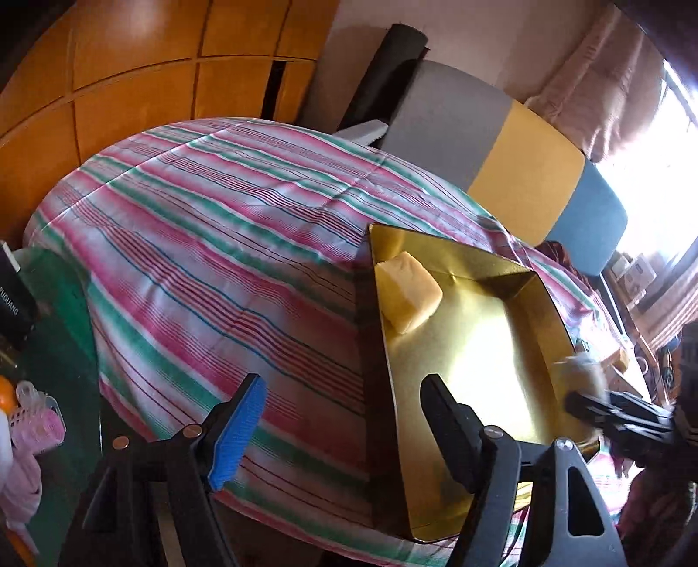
The distance from the camera to the spot at pixel <471, 312> comes out to 0.305 meters.
The spot at pixel <473, 427> has a depth from the camera of 0.075 meters.
The scene depth at the spot at pixel <525, 363> is 0.281 meters.
The depth of the spot at pixel <548, 338> is 0.289 meters.
